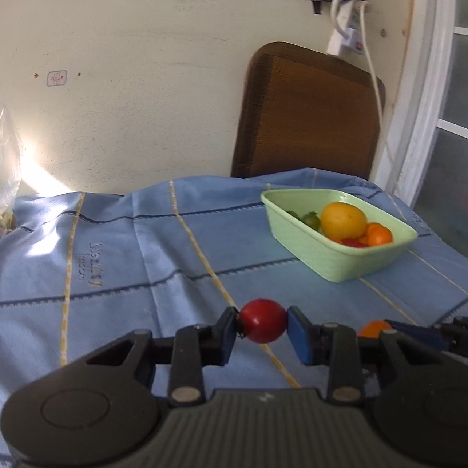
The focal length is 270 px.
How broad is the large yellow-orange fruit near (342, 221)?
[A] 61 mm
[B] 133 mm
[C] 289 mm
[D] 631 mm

[A]

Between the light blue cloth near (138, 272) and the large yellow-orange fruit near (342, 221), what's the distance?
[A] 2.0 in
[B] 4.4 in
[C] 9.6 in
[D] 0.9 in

[C]

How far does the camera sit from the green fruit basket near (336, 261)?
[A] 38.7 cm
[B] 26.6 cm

[B]

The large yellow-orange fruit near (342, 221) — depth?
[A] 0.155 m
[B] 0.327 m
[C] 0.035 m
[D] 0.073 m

[B]

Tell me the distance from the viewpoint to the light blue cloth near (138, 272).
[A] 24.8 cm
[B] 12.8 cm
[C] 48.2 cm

[A]

